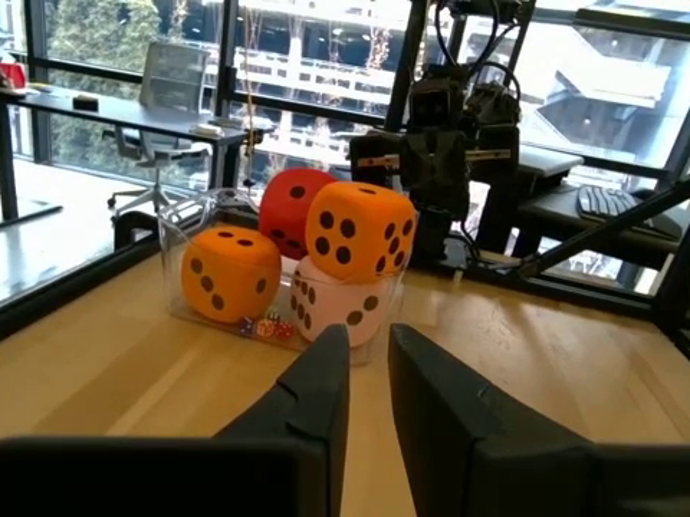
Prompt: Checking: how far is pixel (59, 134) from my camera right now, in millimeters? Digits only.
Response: 3633

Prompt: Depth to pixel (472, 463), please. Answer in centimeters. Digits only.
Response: 6.1

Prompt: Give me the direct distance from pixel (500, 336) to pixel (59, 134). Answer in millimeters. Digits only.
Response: 4104

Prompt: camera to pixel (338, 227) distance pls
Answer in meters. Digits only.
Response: 0.430

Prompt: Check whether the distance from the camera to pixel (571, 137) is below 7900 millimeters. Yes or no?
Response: Yes

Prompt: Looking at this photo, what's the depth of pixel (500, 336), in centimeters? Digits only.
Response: 57.1

